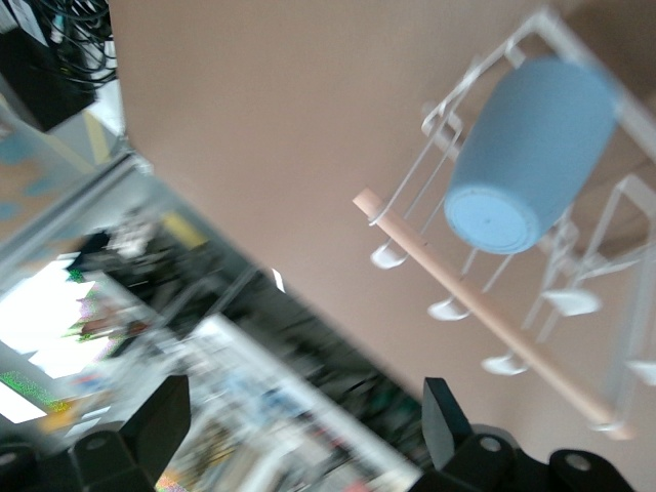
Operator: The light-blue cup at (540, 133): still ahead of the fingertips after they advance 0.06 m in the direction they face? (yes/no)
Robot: no
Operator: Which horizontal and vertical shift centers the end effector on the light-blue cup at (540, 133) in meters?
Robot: 0.114 m to the right, 0.117 m up
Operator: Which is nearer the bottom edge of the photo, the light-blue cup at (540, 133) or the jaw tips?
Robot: the jaw tips
